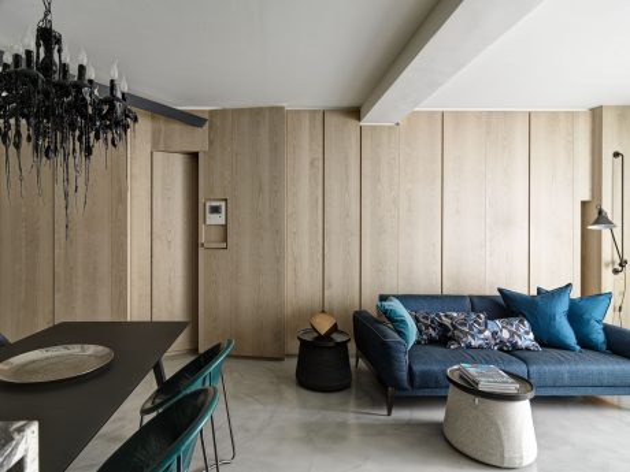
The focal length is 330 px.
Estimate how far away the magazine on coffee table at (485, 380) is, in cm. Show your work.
Edge pixels: (460, 375), (517, 381)
Actual size ≈ 35.3 cm
Size in pixels = sqrt((517 - 460)^2 + (381 - 375)^2) = 57 px
Depth = focal length * actual size / size in pixels = 330 * 35.3 / 57 = 204.4 cm
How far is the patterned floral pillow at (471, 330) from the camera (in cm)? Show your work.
Edge pixels: (448, 342), (494, 342)
Actual size ≈ 37.4 cm
Size in pixels = 494 - 448 = 46 px
Depth = focal length * actual size / size in pixels = 330 * 37.4 / 46 = 268.3 cm
